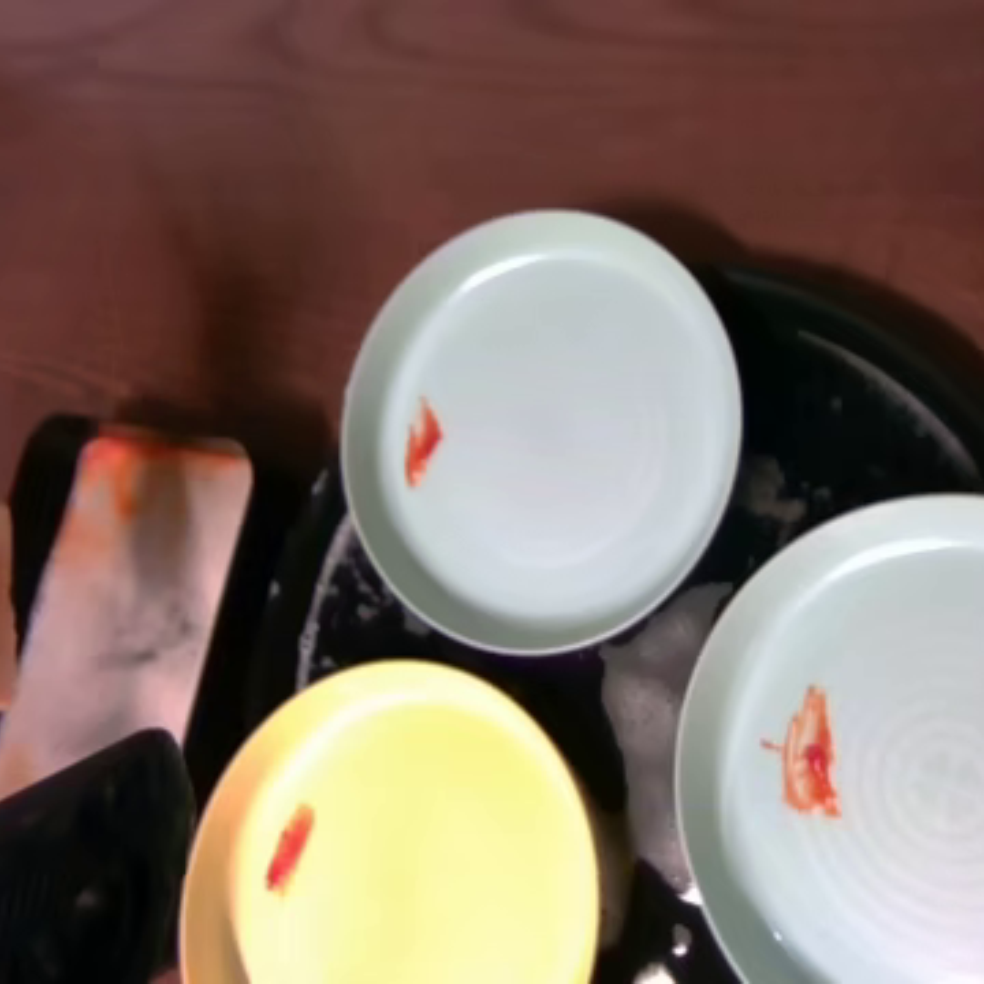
[INFO] the round black tray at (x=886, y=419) left or right of hand: right
[INFO] the round black tray depth value: 33.7 centimeters
